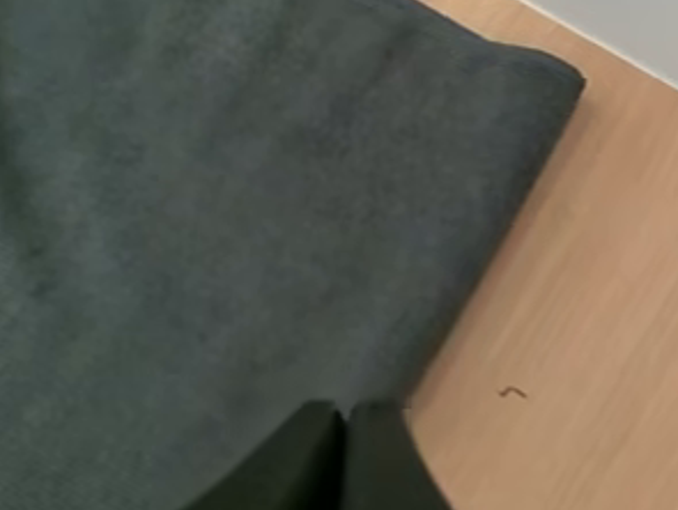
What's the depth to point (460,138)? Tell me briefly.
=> The depth is 34.9 centimetres.
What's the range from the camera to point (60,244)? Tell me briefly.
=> About 34.3 centimetres from the camera.
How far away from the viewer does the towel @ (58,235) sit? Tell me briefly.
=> Somewhere near 34.5 centimetres.
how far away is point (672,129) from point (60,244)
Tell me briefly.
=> I'd say 24.2 centimetres.
